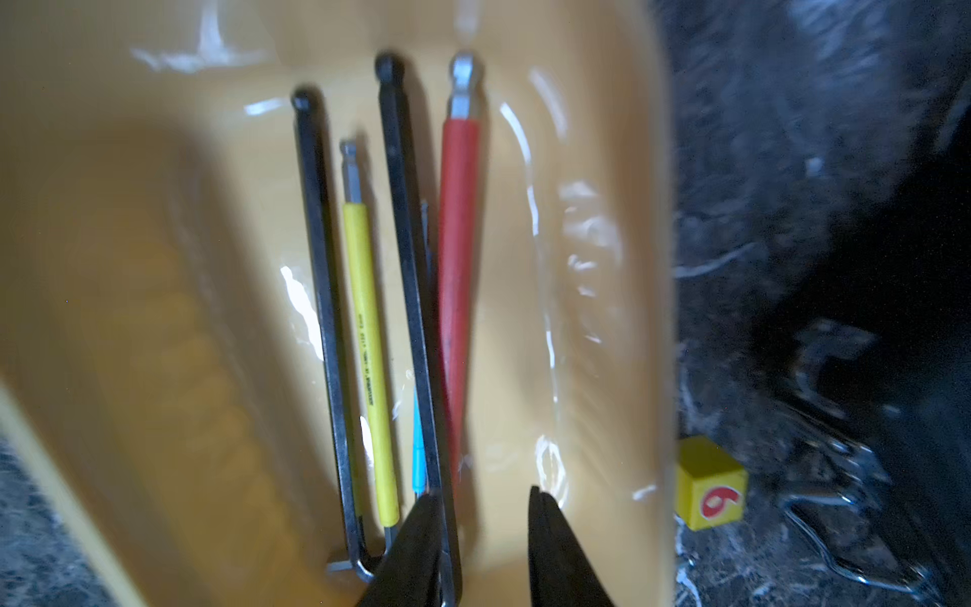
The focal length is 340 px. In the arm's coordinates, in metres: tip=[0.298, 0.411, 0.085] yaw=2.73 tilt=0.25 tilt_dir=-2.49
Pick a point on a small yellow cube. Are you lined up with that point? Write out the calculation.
Small yellow cube: at (713, 477)
Spot straight below the gripper: (467, 405)
Gap right in the picture ~ 0.116 m
Gap up in the picture ~ -0.038 m
Picture right, in the arm's axes = (cos(yaw), sin(yaw)) = (cos(2.73), sin(2.73)) = (-0.916, 0.400)
Picture up, in the arm's axes = (-sin(yaw), cos(yaw)) = (-0.400, -0.916)
Move = gap right * picture right + gap up * picture up = 0.116 * (-0.916, 0.400) + (-0.038) * (-0.400, -0.916) = (-0.091, 0.081) m
Goal = tip + move = (0.298, 0.411) + (-0.091, 0.081) = (0.207, 0.492) m
Length of the move = sqrt((-0.091)**2 + 0.081**2) = 0.122 m
Lined up (within 0.02 m)? 0.122 >= 0.02, so no
